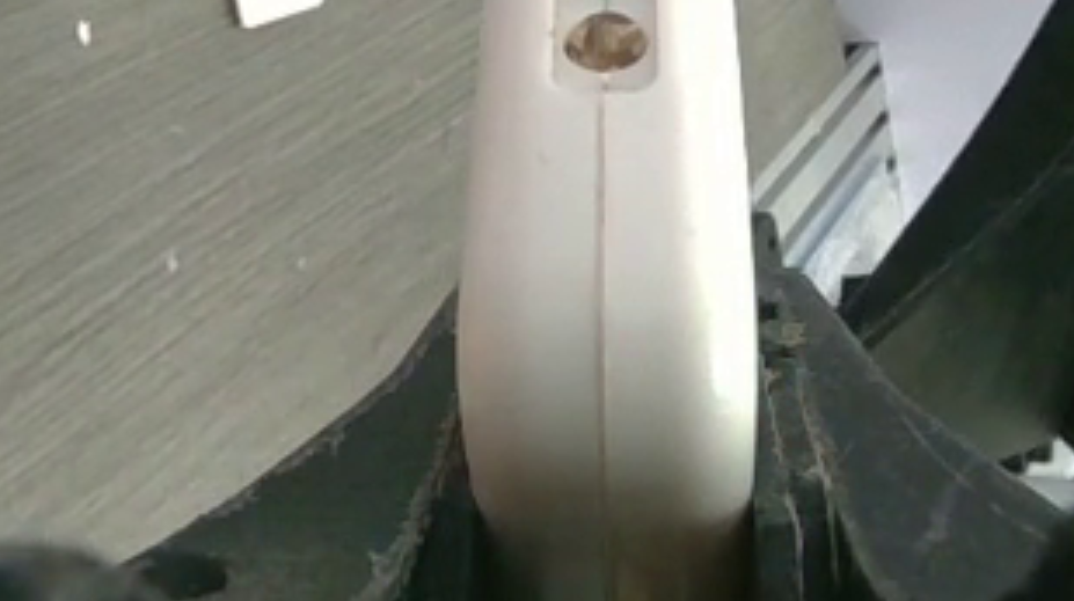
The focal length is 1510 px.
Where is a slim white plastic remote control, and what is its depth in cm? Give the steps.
Location: (606, 255)
Edges: (460, 371), (755, 371)
Size in the image = 755 - 460 = 295 px
True size: about 1.6 cm
Distance from the camera = focal length * true size / size in the image = 1510 * 1.6 / 295 = 8.2 cm
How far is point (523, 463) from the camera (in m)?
0.083
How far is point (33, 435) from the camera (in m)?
0.331
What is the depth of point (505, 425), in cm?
8.1
